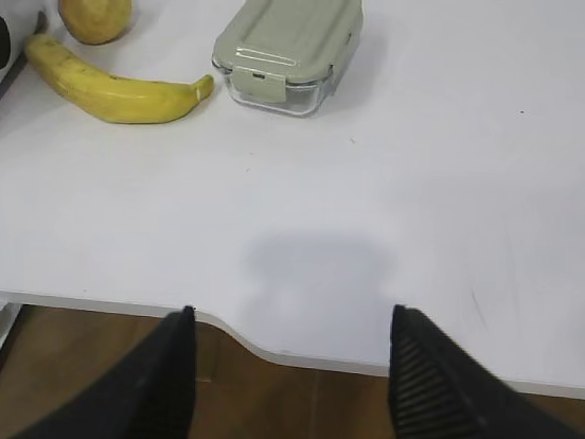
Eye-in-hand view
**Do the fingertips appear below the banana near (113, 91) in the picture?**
yes

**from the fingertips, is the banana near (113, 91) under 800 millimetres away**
yes

